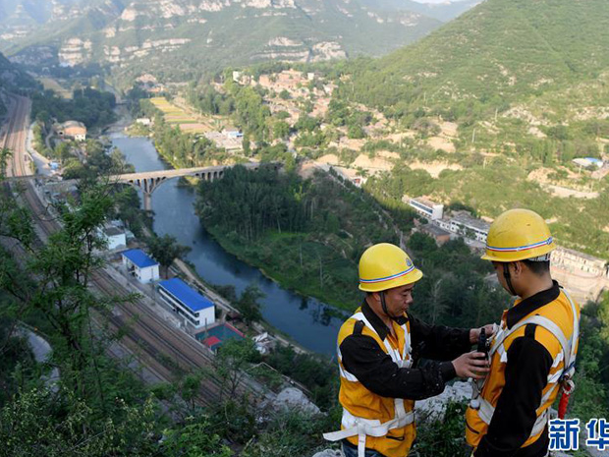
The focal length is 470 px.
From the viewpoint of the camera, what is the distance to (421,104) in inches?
1779

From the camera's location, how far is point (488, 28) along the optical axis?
52920mm

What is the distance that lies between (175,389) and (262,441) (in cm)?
371

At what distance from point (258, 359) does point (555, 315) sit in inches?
500

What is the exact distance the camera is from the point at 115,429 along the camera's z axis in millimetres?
3298

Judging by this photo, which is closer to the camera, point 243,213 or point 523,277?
point 523,277

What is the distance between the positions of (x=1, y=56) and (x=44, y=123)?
43.2 meters

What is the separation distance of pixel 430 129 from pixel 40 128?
33.6m

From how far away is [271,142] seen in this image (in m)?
43.7

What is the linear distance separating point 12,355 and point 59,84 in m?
82.7

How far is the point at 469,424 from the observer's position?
2137mm

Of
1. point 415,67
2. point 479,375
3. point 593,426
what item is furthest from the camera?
point 415,67

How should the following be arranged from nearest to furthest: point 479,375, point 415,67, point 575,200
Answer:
point 479,375 < point 575,200 < point 415,67

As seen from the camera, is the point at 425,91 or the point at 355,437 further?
the point at 425,91

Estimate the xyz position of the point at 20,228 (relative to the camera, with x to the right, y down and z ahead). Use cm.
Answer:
(-302, 0, 498)

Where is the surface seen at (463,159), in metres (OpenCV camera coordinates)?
(10.74, -4.66, 31.75)

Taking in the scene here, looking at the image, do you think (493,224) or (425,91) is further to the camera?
(425,91)

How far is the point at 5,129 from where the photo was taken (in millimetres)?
40995

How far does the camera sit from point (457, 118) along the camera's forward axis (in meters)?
41.1

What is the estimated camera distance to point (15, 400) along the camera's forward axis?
3311mm

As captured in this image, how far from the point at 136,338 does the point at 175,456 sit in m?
12.8

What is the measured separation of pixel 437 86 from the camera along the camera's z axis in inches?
1864

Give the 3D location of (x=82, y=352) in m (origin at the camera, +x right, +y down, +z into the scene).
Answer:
(-2.35, 1.31, 4.97)
